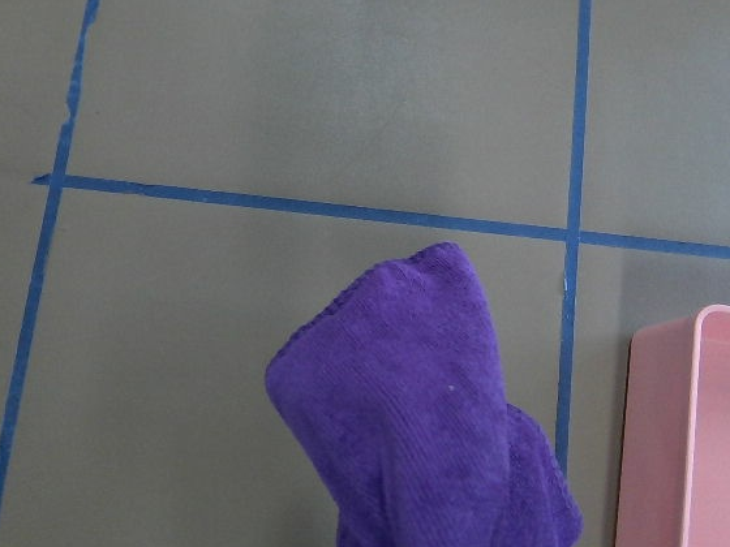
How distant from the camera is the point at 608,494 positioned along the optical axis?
44.9 centimetres

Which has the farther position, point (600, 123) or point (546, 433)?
point (600, 123)

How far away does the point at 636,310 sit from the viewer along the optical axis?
0.469 metres

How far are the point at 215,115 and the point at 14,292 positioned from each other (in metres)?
0.201

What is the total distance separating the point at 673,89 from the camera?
1.620 ft

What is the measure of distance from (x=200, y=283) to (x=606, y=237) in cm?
32.0

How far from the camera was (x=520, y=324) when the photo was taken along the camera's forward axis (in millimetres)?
464

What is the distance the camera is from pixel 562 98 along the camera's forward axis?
0.489m

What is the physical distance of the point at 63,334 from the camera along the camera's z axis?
0.451m

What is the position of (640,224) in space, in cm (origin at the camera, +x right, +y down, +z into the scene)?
(22.1, -3.9, 47.8)

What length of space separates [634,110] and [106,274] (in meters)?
0.439

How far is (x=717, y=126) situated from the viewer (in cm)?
49.1

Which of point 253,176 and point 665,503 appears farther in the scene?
point 253,176

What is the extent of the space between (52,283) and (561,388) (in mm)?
392

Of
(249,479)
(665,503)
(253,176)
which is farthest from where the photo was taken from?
(253,176)

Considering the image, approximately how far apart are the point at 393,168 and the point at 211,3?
0.200 metres

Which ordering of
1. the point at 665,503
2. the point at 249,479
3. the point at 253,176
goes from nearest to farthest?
the point at 665,503 < the point at 249,479 < the point at 253,176

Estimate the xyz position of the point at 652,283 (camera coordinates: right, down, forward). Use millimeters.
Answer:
(227, 8, 472)

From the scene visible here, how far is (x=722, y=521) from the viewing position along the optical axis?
445mm

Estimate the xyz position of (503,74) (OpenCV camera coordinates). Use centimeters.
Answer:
(11.4, -16.3, 49.0)

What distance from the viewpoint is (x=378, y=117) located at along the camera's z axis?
48.1cm

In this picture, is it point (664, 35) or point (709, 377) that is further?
point (664, 35)

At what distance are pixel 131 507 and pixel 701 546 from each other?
0.418 m
